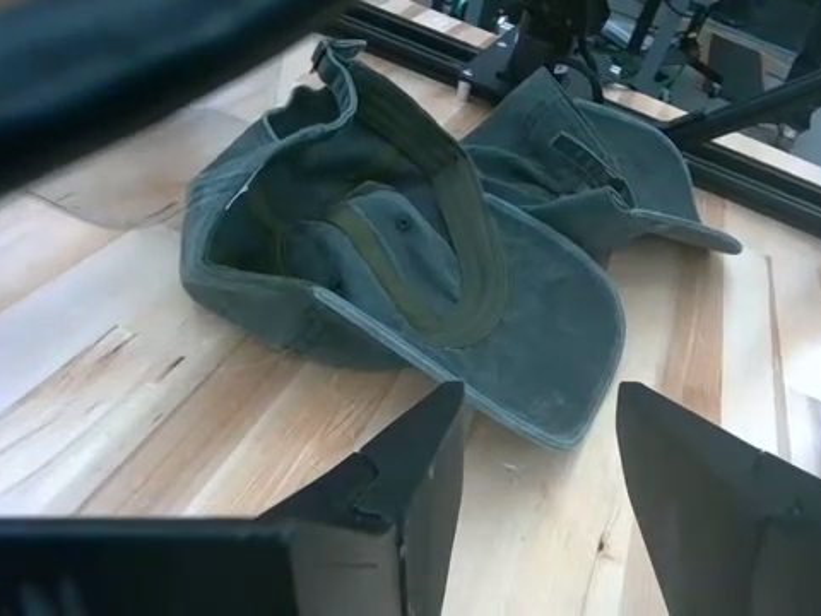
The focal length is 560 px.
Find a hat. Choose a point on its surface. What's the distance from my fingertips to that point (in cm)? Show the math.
Where the fingertips would meet: pixel (545, 410), depth ≈ 11.0 cm
Hat: pixel (356, 254), depth ≈ 29.9 cm
Forward = object depth − fingertip depth = 29.9 − 11.0 = 18.9 cm
Right of the fingertips ≈ -8.4 cm
Down from the fingertips ≈ -5.1 cm
Straight-line distance = √(forward² + right² + down²) = √(18.9² + (-8.4)² + (-5.1)²) = 21.3 cm
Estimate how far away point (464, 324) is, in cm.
31.9
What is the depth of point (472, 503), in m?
0.250
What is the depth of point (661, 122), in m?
0.540
